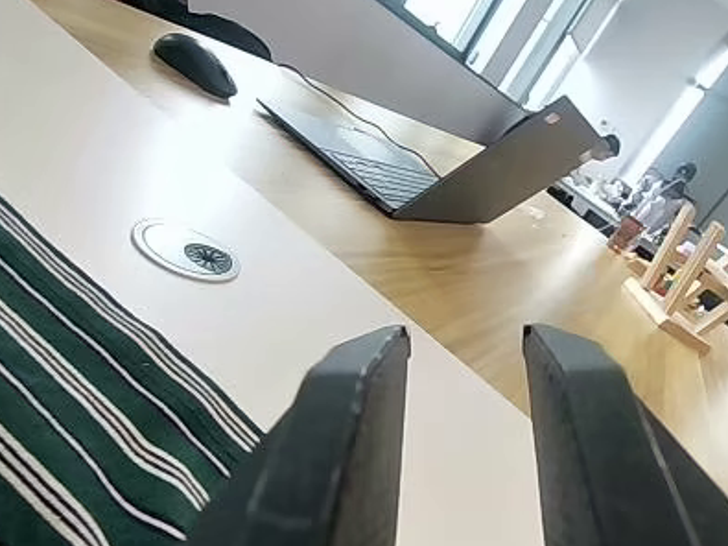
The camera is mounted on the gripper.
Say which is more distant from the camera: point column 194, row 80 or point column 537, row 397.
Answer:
point column 194, row 80
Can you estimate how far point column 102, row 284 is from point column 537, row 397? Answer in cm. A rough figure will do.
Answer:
26
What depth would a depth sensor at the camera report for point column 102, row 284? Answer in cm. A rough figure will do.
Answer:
30
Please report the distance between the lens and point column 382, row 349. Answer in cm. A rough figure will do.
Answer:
9
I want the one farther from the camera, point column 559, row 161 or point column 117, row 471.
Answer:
point column 559, row 161
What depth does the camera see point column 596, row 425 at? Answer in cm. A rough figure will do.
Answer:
6
